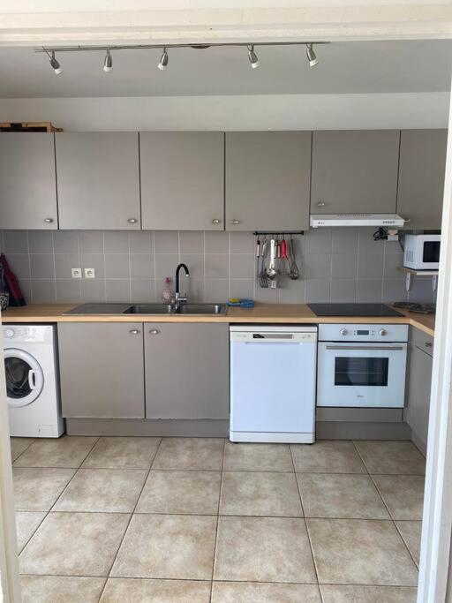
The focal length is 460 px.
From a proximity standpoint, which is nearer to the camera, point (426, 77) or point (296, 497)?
point (296, 497)

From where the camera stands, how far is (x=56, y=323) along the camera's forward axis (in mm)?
3145

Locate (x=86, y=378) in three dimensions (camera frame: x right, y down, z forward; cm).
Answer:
(-97, 53, 319)

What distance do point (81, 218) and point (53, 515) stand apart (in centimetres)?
190

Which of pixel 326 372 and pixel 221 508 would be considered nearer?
pixel 221 508

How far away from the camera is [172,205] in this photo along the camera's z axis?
3.21 metres

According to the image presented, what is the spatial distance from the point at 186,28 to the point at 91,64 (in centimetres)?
174

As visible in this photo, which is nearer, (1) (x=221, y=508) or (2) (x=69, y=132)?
(1) (x=221, y=508)

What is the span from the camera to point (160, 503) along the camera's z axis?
2.48 meters

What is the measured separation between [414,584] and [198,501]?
1.11 meters

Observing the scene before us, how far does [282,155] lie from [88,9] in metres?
2.00

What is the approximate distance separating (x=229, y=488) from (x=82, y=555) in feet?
2.84

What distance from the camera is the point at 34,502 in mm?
2496

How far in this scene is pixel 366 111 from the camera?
3.42 m

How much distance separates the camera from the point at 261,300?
3600 mm

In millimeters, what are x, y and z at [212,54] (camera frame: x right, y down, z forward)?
(-77, -1396, 2600)

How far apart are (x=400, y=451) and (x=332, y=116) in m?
2.44

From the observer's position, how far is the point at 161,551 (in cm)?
212

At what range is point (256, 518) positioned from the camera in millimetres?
2357

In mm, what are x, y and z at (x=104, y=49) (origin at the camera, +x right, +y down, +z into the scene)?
(-669, -1387, 2537)

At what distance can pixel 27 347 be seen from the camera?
10.2 feet
